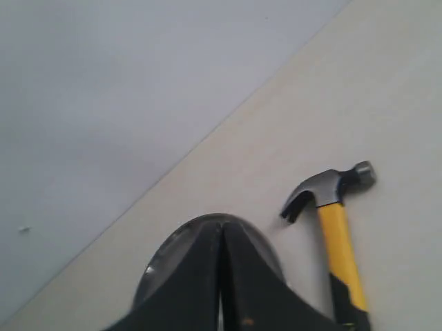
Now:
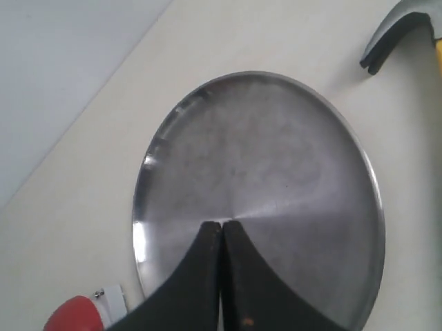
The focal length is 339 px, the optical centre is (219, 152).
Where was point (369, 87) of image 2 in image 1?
[290, 230]
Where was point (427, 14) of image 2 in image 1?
[312, 192]
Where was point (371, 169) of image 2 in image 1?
[288, 283]
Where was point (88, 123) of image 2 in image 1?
[107, 240]
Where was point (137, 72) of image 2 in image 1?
[151, 204]
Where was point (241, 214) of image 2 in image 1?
hidden
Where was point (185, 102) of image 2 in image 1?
[179, 230]
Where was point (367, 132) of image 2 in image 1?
[288, 258]
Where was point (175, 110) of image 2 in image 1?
[173, 235]
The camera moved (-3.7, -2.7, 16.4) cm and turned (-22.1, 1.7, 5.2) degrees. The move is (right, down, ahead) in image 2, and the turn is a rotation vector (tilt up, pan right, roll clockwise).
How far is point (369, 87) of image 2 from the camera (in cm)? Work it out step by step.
In image 1: (290, 230)
Lens distortion: small
Without the rotation = (290, 230) rotated by (22.1, -1.7, -5.2) degrees = (280, 91)
Parallax in x = 280 - 369 = -89 px
Pixels from centre = 280 - 219 = 61 px
Depth = (focal length × move right - pixels from centre × move ahead) / parallax = (339 × (-3.7) - 61 × 16.4) / (-89) = (-1254.3 - 1000.4) / (-89) = -2254.7 / (-89) = 25.3 cm
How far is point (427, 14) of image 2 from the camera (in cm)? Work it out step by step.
In image 1: (312, 192)
Lens distortion: small
Without the rotation = (312, 192) rotated by (22.1, -1.7, -5.2) degrees = (301, 51)
Parallax in x = 301 - 427 = -126 px
Pixels from centre = 301 - 219 = 82 px
Depth = (focal length × move right - pixels from centre × move ahead) / parallax = (339 × (-3.7) - 82 × 16.4) / (-126) = (-1254.3 - 1344.8) / (-126) = -2599.1 / (-126) = 20.6 cm
